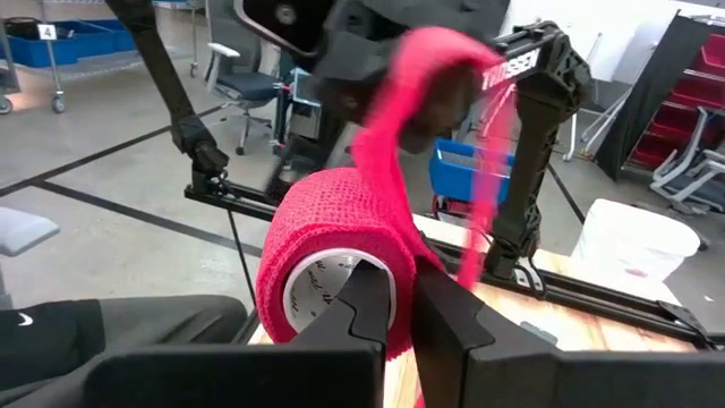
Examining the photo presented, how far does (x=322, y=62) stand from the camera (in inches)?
6.15

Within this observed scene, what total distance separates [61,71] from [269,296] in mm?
3995

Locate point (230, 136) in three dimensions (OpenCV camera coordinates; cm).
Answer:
(-112.5, -58.2, 307.1)

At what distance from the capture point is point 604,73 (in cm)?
411.2

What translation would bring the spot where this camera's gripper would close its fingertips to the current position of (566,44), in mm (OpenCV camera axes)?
(209, -193, 284)

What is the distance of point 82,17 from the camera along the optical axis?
3262 mm

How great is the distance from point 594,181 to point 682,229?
7.702 feet

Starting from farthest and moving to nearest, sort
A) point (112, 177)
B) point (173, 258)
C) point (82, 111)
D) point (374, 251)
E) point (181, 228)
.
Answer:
point (82, 111) > point (112, 177) > point (181, 228) > point (173, 258) > point (374, 251)

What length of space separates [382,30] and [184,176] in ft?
8.542

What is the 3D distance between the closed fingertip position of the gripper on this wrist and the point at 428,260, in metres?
0.012

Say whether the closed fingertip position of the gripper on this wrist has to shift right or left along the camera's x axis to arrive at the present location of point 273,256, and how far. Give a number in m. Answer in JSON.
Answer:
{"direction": "left", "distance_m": 0.033}

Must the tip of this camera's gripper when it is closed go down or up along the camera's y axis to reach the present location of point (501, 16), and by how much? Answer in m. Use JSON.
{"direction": "up", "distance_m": 0.100}

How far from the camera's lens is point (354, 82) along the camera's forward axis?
0.147 m

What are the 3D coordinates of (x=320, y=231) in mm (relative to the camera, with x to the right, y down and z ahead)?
(-11, 6, 89)

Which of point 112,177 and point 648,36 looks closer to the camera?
point 112,177

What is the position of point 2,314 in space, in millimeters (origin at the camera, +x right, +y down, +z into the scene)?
(-630, 189, 634)

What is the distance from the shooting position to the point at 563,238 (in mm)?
2727

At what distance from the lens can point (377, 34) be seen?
16.5 centimetres

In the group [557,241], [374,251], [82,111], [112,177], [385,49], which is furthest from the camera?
[82,111]

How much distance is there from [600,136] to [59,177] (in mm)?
5299

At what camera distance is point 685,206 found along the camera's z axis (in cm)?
301.9

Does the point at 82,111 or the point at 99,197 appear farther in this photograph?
the point at 82,111

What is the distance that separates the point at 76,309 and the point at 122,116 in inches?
117.33

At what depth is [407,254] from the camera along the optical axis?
92 millimetres

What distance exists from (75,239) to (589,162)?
492.1cm

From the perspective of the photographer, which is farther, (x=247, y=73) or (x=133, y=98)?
(x=133, y=98)

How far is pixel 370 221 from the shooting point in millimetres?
92
